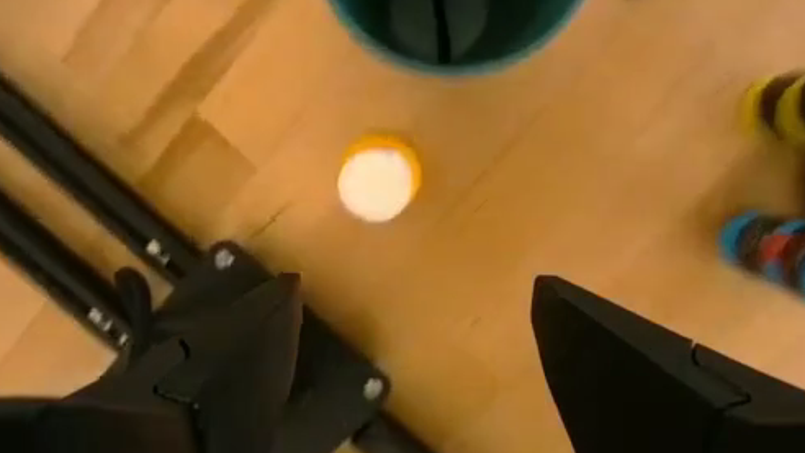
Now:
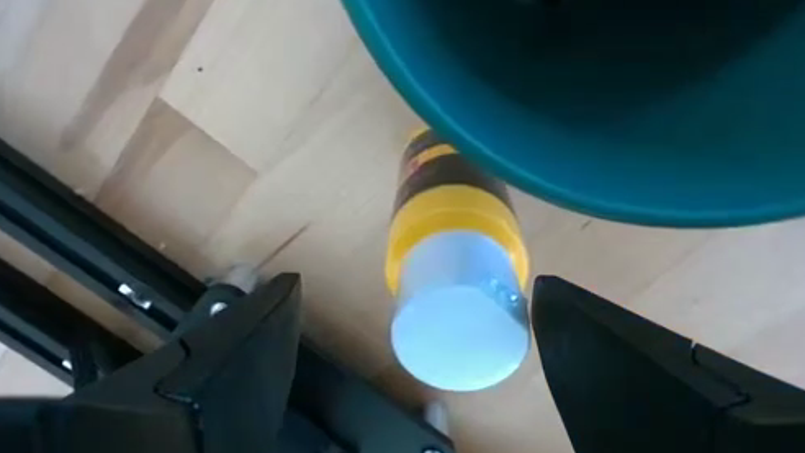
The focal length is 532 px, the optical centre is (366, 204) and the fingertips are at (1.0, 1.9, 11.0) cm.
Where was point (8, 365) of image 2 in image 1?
[45, 316]
